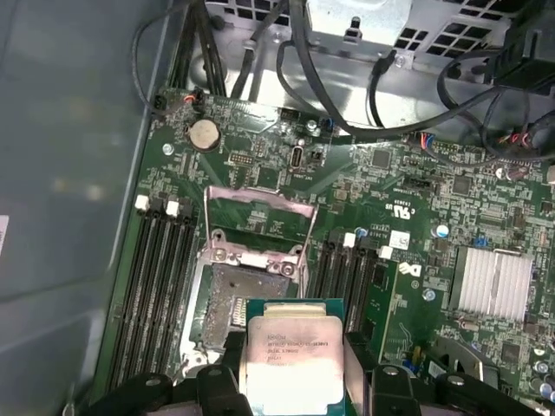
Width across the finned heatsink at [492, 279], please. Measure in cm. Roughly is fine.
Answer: 5 centimetres
